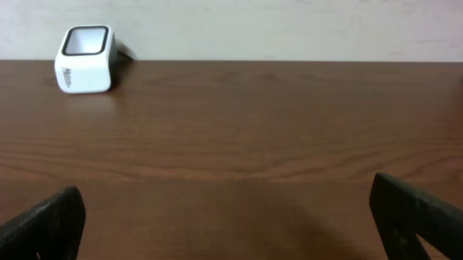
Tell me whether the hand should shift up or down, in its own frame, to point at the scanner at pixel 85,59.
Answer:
Down.
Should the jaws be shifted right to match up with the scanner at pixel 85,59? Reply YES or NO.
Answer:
NO
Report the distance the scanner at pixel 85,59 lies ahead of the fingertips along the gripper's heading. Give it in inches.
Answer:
Roughly 14.6 in.
